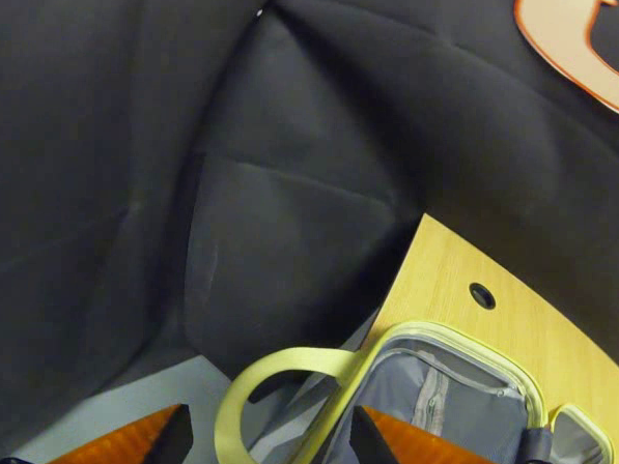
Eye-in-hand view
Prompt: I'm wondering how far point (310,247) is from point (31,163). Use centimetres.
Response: Roughly 52.1 cm in a straight line.

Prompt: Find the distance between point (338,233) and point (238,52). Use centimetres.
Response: Close to 42.2 cm.

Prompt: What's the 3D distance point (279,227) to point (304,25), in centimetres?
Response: I'd say 42.9 cm.

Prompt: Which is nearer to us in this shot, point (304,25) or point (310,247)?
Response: Point (304,25), it seems.

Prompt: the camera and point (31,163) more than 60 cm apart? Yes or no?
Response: No

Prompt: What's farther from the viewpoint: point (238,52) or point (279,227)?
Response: Looks like point (279,227).

